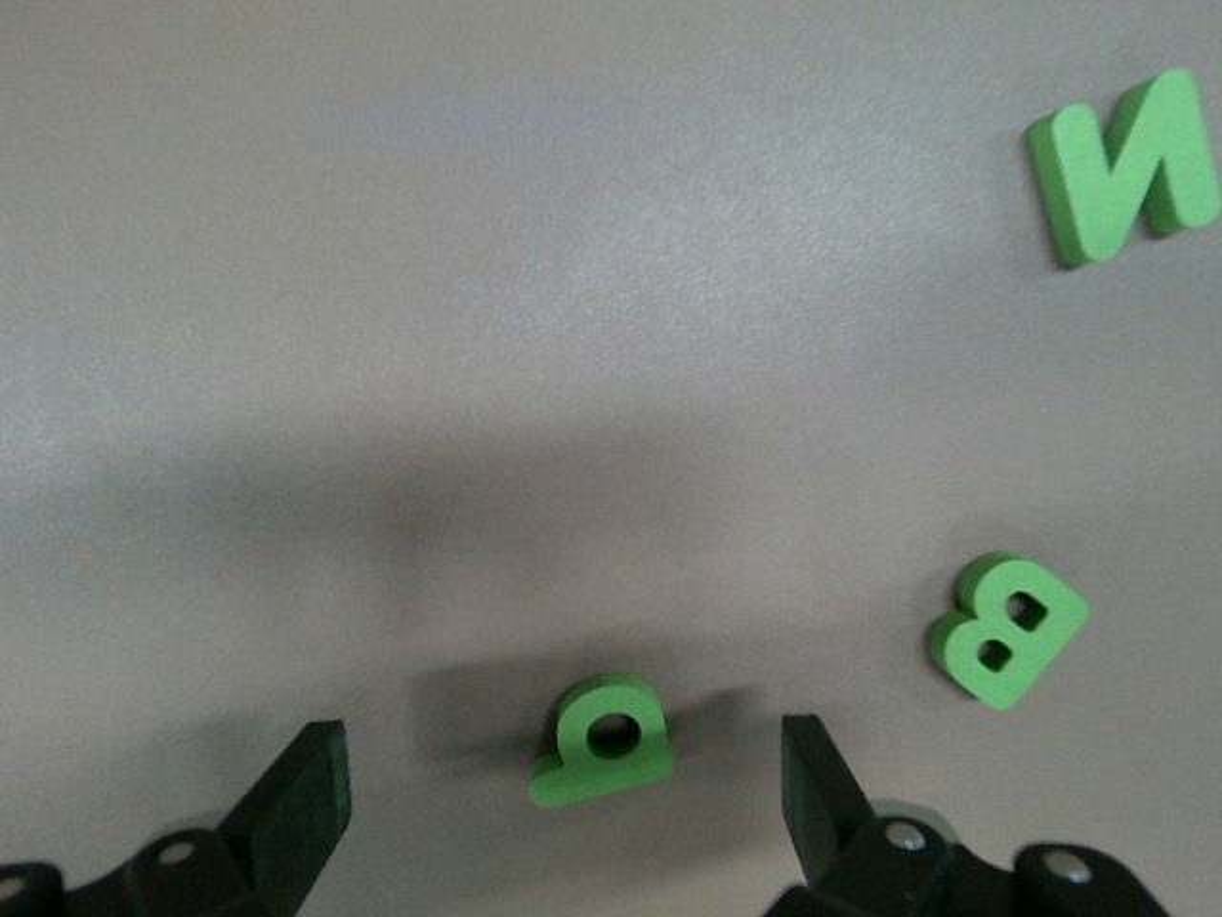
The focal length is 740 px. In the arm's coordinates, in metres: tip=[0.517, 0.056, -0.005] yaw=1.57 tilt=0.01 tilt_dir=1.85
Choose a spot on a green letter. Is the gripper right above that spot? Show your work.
Green letter: pixel (608, 742)
Where the gripper would land: (565, 730)
Offset right in the image ≈ 0.009 m
Offset up in the image ≈ -0.003 m
Image right, in the arm's axes = (cos(yaw), sin(yaw)) = (cos(1.57), sin(1.57)) = (0.001, 1.000)
Image up, in the arm's axes = (-sin(yaw), cos(yaw)) = (-1.000, 0.001)
Move = offset right × image right + offset up × image up = 0.009 × (0.001, 1.000) + (-0.003) × (-1.000, 0.001) = (0.003, 0.009) m
New position = tip + move = (0.517, 0.056) + (0.003, 0.009) = (0.520, 0.065) m
Length of the move = √(0.003² + 0.009²) = 0.009 m
Lined up (within 0.02 m)? 0.009 < 0.02, so yes
